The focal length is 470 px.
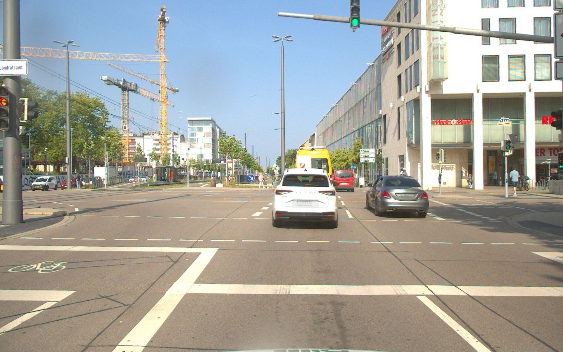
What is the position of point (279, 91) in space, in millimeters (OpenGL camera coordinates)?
(-738, 8028, -48685)

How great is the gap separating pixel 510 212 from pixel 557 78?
22.3ft

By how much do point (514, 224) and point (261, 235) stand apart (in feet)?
27.5

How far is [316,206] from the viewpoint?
12.1 metres

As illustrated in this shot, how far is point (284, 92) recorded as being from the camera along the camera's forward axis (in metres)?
48.8

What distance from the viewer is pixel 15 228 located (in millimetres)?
12309

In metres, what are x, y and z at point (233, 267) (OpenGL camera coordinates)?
(-0.85, -1.46, -7.69)

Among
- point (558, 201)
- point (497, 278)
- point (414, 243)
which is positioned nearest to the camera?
point (497, 278)

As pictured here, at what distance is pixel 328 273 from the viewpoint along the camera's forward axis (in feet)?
23.9

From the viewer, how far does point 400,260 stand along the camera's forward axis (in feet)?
27.8

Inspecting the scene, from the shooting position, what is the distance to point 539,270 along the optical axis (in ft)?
25.3

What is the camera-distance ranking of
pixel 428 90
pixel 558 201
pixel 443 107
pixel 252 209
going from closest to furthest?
1. pixel 252 209
2. pixel 558 201
3. pixel 428 90
4. pixel 443 107

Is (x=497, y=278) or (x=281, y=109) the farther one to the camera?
(x=281, y=109)

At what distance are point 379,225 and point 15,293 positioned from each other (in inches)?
398

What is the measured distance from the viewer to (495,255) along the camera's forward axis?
357 inches

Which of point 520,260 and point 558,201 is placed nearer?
point 520,260

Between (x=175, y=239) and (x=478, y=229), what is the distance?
8.24 m

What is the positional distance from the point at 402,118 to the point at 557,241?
45.1m

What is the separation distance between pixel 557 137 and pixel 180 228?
4956 centimetres

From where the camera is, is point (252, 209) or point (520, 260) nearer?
point (520, 260)

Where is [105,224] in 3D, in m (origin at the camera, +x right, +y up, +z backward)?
(-5.08, -1.38, -13.30)

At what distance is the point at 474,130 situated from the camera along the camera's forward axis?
47.4m

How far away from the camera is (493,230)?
43.0ft
